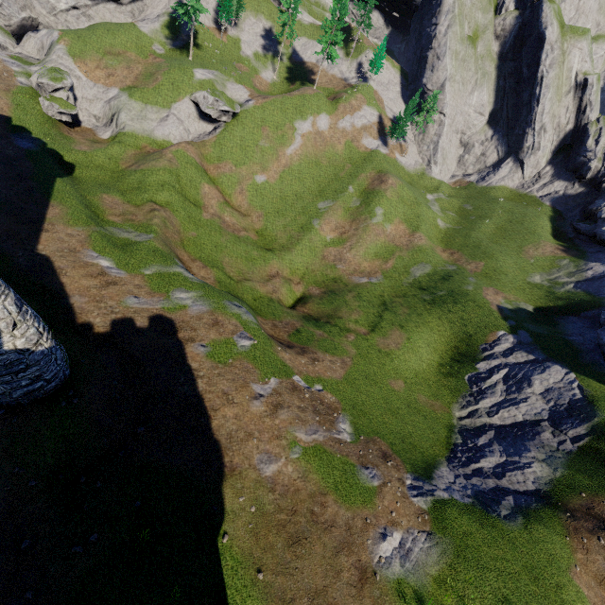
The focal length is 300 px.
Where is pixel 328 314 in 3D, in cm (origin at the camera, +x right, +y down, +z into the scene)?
(328, 149, 3816)

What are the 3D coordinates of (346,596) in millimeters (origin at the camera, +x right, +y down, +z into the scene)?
(2067, 13804, 14227)

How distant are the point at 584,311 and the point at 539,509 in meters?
30.8

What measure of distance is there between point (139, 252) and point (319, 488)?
25.1 m

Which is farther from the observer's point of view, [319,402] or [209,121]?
[209,121]

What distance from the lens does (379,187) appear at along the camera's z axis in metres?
52.8

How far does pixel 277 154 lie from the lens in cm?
5181

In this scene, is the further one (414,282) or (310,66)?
(310,66)

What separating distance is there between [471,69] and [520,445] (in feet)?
234

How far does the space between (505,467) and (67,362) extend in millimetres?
31516

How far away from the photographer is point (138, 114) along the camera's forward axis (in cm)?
4509

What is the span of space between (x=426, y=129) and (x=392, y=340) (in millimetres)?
52057

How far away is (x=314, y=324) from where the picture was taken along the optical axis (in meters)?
35.5

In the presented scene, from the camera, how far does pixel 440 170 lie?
64.8 meters

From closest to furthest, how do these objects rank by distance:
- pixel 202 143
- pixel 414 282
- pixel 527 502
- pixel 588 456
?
pixel 527 502 < pixel 588 456 < pixel 414 282 < pixel 202 143

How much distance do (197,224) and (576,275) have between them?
55.5 m

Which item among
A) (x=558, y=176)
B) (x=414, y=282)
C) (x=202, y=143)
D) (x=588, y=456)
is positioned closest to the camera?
(x=588, y=456)

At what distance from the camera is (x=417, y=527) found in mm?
18359

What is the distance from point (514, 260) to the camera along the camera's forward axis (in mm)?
48500

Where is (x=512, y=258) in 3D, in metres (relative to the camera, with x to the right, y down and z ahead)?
(33.90, -7.08, 48.75)

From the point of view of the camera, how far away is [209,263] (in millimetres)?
35906

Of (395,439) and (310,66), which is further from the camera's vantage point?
(310,66)

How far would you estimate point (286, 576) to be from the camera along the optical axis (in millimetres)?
14148
